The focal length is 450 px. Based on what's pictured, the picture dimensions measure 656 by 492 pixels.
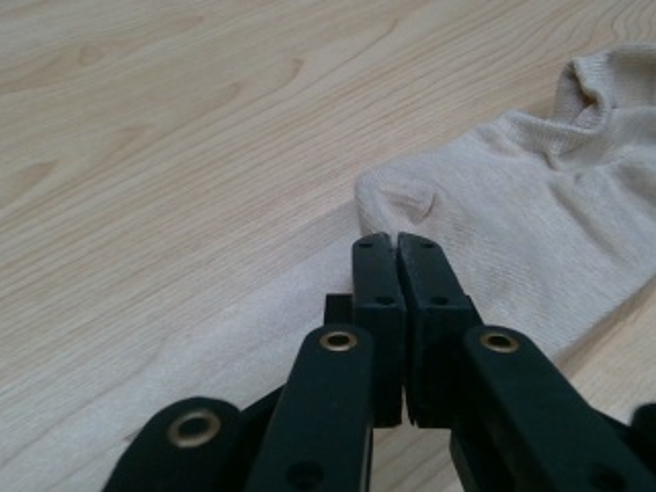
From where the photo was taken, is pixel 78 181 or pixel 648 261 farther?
pixel 78 181

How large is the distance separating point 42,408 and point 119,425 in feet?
0.077

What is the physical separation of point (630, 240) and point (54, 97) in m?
0.241

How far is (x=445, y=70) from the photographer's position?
8.60 inches

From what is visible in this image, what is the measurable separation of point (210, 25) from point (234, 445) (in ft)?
0.754

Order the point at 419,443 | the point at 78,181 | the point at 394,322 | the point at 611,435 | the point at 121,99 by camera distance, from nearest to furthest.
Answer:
1. the point at 611,435
2. the point at 394,322
3. the point at 419,443
4. the point at 78,181
5. the point at 121,99

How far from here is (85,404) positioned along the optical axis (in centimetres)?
13.2

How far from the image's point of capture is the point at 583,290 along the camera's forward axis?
0.440 feet

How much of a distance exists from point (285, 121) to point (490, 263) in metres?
0.110

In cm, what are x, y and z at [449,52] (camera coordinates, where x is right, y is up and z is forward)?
(6.3, 10.0, 22.7)

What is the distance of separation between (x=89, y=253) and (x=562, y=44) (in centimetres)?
25.0

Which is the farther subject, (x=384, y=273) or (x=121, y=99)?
(x=121, y=99)

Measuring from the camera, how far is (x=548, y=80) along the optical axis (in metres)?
0.216

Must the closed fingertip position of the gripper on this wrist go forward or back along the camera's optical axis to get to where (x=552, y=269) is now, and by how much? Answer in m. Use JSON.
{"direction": "forward", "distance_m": 0.025}

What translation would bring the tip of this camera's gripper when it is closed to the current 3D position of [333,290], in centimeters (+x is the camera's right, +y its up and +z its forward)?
(-1.3, -0.8, 4.0)

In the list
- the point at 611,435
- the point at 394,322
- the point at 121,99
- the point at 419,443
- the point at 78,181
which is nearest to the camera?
the point at 611,435

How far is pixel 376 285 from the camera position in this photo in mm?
86

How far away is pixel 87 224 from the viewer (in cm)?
16.5

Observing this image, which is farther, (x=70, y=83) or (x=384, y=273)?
(x=70, y=83)

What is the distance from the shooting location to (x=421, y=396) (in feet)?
0.258

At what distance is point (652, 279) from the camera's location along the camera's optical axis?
0.515 ft

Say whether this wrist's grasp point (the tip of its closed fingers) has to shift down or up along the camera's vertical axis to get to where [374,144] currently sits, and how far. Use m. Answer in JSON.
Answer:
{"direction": "up", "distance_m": 0.051}

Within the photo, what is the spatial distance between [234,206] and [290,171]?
27 millimetres

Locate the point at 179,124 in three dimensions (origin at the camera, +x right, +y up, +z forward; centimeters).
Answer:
(-6.3, 5.2, 19.4)

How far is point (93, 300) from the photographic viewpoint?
149 millimetres

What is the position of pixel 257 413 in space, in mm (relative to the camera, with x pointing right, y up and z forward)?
(-10, -25, 67)

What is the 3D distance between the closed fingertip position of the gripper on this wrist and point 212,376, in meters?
0.064
